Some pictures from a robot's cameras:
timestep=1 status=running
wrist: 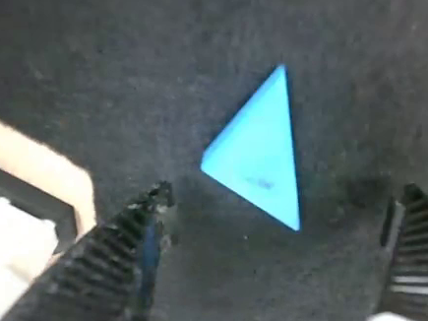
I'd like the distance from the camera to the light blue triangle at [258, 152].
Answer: approx. 119 millimeters
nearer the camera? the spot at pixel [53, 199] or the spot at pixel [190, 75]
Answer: the spot at pixel [190, 75]
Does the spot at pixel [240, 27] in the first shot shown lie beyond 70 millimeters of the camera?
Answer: yes
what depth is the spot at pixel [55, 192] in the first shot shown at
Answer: approx. 142 millimeters
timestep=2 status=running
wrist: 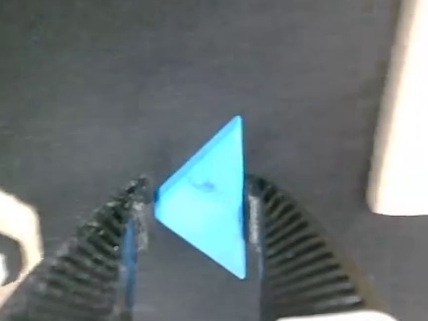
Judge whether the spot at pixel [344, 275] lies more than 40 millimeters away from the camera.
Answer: yes
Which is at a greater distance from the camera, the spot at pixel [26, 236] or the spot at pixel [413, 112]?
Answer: the spot at pixel [26, 236]
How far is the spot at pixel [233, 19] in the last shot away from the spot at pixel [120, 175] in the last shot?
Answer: approx. 62 millimeters
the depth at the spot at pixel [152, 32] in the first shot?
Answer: approx. 109 millimeters
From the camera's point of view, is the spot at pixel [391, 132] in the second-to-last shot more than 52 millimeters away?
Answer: yes
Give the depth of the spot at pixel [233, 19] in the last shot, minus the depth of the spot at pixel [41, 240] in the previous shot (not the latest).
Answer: -22 millimeters
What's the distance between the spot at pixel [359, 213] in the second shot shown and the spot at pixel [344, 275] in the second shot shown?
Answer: approx. 63 millimeters
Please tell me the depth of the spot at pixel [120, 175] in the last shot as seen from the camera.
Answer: approx. 147 millimeters
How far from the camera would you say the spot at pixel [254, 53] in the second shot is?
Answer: approx. 127 millimeters
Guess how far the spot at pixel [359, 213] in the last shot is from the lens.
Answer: approx. 151 millimeters
